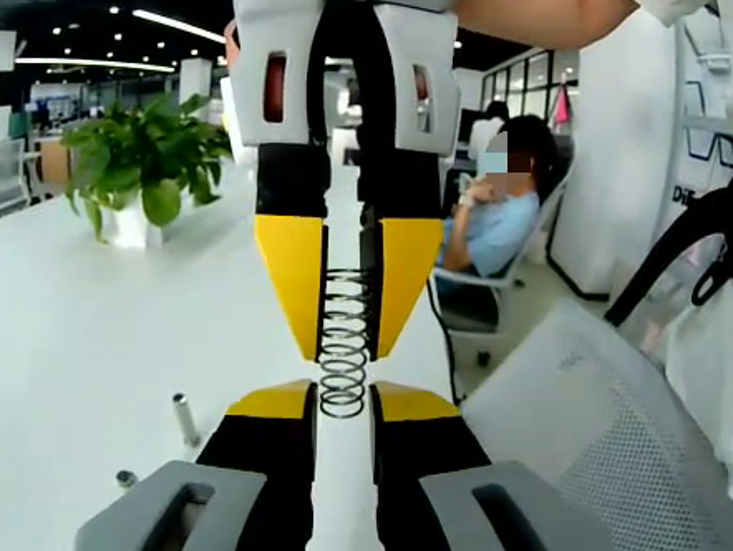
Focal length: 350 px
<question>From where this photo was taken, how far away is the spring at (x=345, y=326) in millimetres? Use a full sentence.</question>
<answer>Relative to the camera, the spring at (x=345, y=326) sits at a depth of 114 millimetres.</answer>
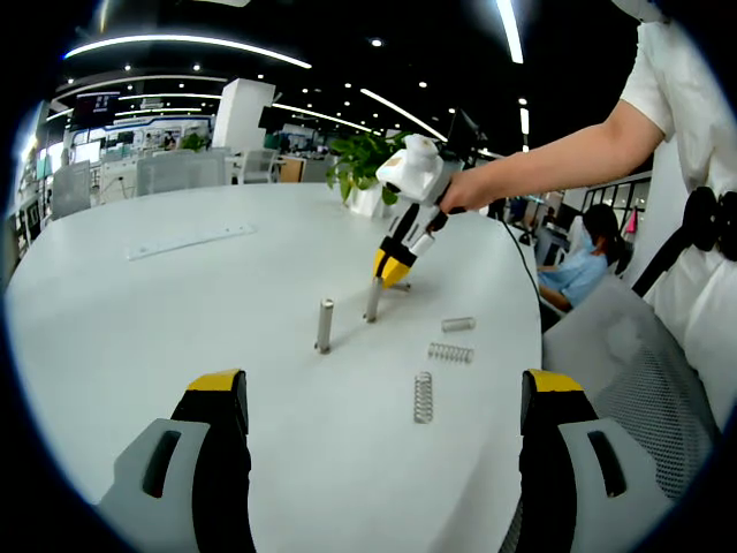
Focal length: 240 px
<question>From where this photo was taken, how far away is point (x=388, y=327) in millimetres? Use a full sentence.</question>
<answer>Relative to the camera, point (x=388, y=327) sits at a depth of 292 millimetres.</answer>
